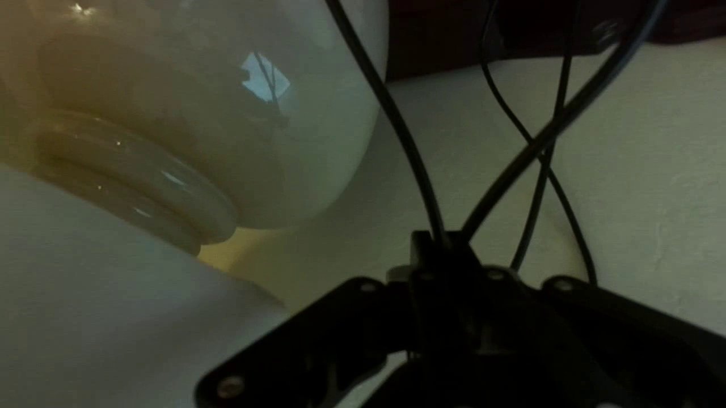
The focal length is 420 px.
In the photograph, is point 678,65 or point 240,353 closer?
point 240,353

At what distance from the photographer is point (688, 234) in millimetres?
240

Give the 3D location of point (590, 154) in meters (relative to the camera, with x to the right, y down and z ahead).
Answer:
(0.162, -0.037, 0.299)

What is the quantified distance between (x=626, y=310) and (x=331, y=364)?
7.7 centimetres

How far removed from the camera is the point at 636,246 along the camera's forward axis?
0.815ft

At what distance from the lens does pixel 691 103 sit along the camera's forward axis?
28.7 centimetres

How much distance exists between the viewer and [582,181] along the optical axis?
28.9cm

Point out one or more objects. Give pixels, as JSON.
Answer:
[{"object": "cord", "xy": [396, 117]}]

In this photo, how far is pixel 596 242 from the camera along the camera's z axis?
26.0cm

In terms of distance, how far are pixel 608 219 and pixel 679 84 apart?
4.90 inches

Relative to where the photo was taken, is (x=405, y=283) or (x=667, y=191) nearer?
(x=405, y=283)

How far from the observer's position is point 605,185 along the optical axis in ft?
0.920

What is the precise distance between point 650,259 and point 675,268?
0.013 m

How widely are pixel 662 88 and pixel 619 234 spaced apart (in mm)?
129

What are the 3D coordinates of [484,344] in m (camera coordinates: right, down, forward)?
(0.034, 0.040, 0.119)

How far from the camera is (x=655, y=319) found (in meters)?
0.104

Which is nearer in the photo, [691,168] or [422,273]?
[422,273]

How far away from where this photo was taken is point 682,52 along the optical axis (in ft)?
1.029
